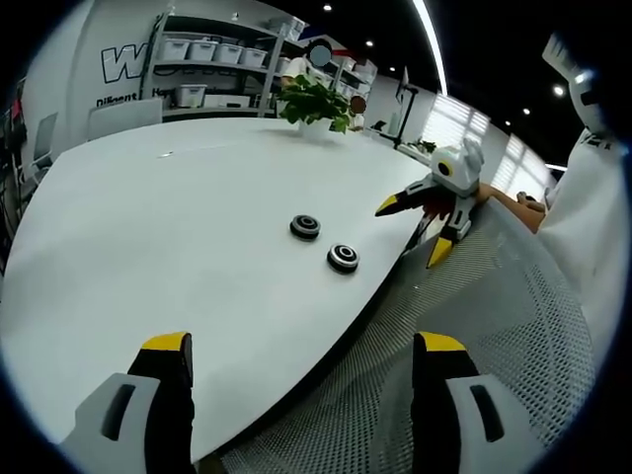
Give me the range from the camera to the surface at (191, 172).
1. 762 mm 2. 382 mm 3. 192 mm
2
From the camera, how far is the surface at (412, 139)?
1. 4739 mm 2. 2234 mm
1
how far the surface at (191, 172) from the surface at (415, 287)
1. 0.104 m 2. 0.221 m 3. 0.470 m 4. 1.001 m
3
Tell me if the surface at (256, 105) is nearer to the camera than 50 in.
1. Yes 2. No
2
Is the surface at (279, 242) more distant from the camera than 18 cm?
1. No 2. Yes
2
